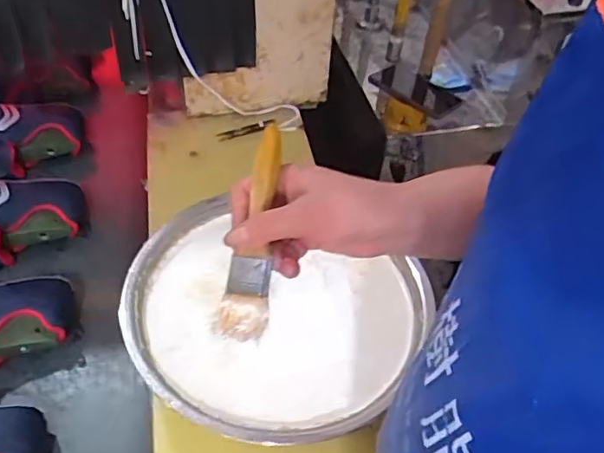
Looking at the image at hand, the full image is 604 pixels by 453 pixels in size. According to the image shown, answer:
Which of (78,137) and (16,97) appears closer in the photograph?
(78,137)

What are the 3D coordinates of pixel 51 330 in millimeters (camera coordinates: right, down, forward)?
(-318, 132, 699)

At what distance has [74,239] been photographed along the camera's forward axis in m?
0.863

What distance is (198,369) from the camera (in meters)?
0.591

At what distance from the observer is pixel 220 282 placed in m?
0.667

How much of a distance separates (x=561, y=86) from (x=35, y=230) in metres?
0.780

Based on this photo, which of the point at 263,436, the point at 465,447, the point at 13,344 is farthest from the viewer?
the point at 13,344

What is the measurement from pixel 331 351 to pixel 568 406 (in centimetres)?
43.1

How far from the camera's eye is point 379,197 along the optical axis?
415 mm

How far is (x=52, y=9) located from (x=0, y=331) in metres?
0.456

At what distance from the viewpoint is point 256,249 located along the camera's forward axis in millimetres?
403

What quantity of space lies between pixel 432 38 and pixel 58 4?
2.118ft

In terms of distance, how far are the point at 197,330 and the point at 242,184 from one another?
26.2 centimetres

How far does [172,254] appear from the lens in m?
0.696

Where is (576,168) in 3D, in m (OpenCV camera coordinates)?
(0.093, -0.020, 0.204)

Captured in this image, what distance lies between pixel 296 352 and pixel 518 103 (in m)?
0.737

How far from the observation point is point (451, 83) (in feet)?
3.902

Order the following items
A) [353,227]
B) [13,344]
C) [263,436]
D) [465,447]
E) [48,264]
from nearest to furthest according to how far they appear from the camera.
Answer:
1. [465,447]
2. [353,227]
3. [263,436]
4. [13,344]
5. [48,264]

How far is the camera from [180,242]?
70.7cm

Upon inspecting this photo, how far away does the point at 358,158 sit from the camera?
1346 mm

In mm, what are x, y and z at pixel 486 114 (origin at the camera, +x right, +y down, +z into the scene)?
(359, -218, 1161)

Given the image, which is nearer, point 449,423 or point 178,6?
point 449,423
